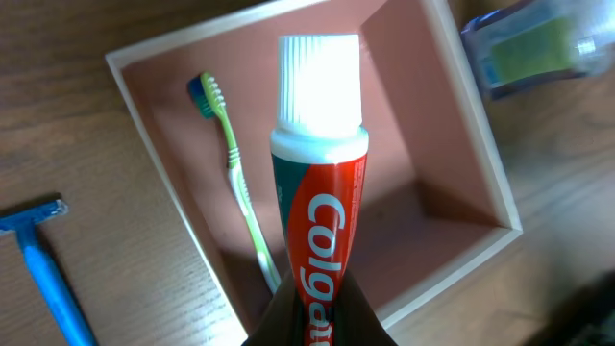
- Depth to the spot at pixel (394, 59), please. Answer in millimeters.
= 247
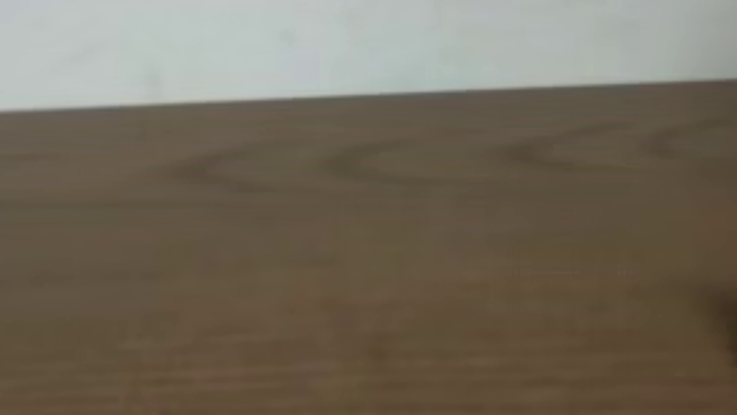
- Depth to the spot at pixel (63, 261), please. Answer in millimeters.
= 446
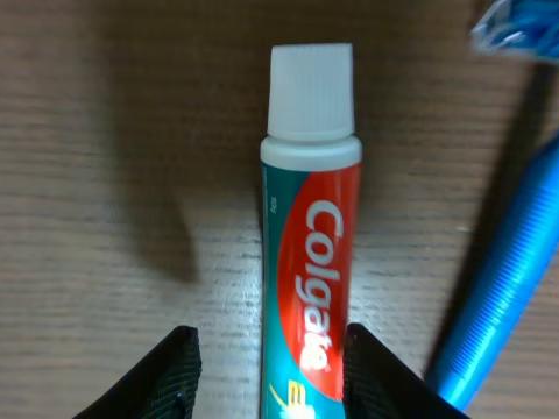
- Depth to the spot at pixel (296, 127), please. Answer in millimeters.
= 75
